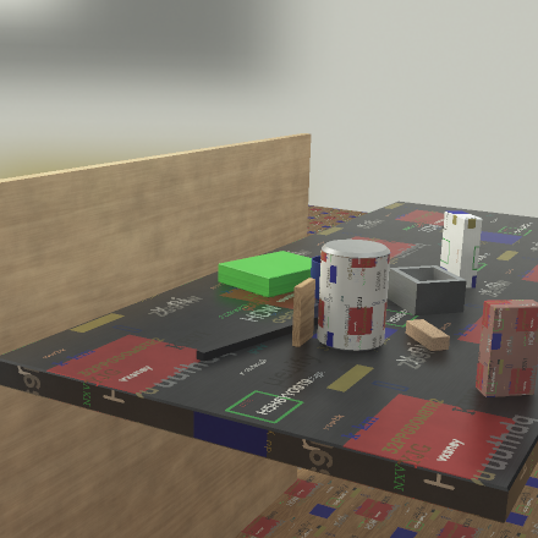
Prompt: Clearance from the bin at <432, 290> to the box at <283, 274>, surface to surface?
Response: 101 millimeters.

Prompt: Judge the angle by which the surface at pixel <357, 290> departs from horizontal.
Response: 90°.

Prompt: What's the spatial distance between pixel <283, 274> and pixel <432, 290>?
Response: 197 millimeters.

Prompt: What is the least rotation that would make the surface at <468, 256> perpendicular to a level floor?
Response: 0°.

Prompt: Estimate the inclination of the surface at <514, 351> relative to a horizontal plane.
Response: 90°.

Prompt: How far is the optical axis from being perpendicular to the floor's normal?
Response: 14°.

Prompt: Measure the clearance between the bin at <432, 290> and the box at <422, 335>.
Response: 64 millimeters.

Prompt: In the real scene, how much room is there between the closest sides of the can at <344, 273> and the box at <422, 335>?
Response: 38 millimeters.

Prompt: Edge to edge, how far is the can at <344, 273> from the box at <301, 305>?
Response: 7 millimeters.

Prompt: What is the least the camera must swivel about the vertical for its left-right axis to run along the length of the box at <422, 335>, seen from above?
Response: 72°.

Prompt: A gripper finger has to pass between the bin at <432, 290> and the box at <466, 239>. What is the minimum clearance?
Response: 53 millimeters.

